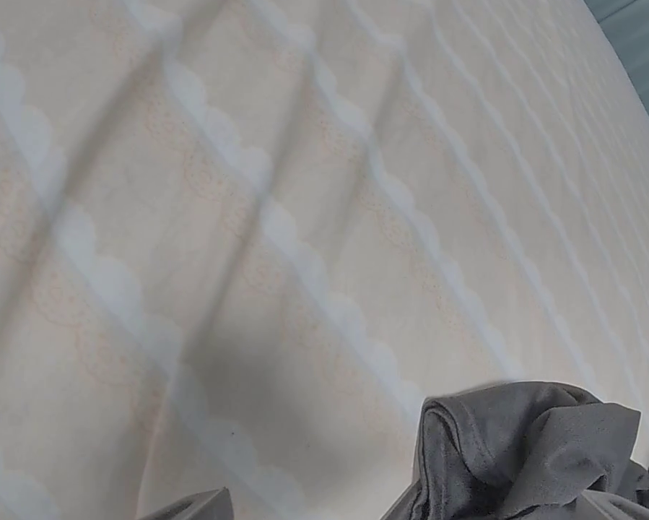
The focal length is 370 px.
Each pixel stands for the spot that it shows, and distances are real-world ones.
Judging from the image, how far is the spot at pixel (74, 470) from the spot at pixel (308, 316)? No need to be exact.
11 centimeters
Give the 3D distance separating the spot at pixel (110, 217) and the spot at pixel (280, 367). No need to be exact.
9 centimeters
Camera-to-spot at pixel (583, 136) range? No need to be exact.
40 centimeters
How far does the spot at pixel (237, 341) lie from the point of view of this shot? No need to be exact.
15 centimeters
